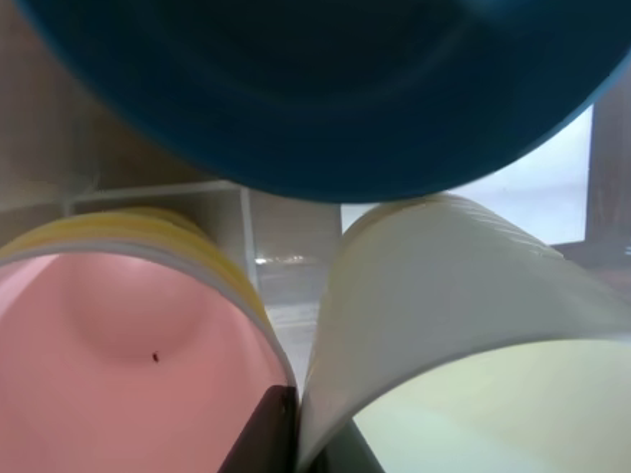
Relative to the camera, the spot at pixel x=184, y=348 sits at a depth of seventeen centimetres.
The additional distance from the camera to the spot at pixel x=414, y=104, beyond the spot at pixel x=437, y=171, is four centimetres.
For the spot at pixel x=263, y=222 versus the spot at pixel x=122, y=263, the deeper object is the spot at pixel x=263, y=222.
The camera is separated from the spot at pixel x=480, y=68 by sixteen centimetres.
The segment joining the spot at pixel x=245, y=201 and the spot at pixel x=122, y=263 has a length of six centimetres.
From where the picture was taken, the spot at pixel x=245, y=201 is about twenty centimetres away.
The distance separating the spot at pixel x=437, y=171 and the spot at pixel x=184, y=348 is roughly eleven centimetres.
